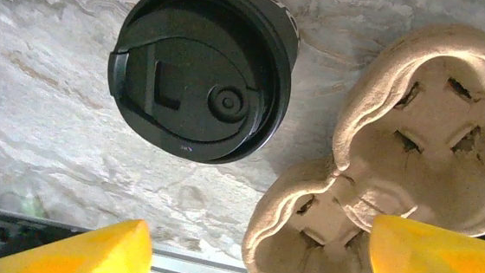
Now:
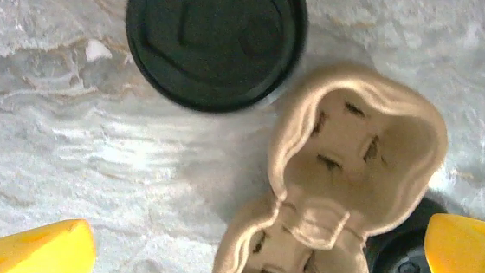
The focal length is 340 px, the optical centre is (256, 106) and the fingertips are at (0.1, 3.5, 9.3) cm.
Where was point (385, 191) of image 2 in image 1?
[470, 195]
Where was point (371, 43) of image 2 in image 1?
out of view
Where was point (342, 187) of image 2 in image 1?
[416, 175]
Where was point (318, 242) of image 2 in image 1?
[370, 226]
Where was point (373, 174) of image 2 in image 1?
[460, 170]
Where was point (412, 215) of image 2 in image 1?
out of view
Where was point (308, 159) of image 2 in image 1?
[384, 132]
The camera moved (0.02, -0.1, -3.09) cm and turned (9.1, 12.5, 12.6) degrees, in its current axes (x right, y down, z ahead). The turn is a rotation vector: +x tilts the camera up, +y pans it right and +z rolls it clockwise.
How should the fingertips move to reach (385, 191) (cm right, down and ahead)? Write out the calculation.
Match in image 1: (470, 195)
Lens distortion: small, but the point shifts too little to triangulate reliably
Depth by eye ~ 23.7 cm
Right of the camera = (x - centre x) * depth / focal length = (385 - 256) * 23.7 / 340 = 9.0 cm
Down from the camera = (y - centre y) * depth / focal length = (191 - 106) * 23.7 / 340 = 5.9 cm
Offset = (right, down, depth) - fingertips = (9.0, 5.9, 23.7) - (0.1, 3.5, 9.3) = (8.9, 2.4, 14.4) cm
Between the fingers? no
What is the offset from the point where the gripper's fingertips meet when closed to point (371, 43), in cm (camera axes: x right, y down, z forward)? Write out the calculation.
Match in image 1: out of view, so can't triangulate
Depth by eye ~ 27.0 cm
Right of the camera = (x - centre x) * depth / focal length = (371 - 256) * 27.0 / 340 = 9.1 cm
Down from the camera = (y - centre y) * depth / focal length = (43 - 106) * 27.0 / 340 = -5.0 cm
Offset = (right, down, depth) - fingertips = (9.1, -5.0, 27.0) - (0.1, 3.5, 9.3) = (9.0, -8.5, 17.7) cm
Between the fingers? no
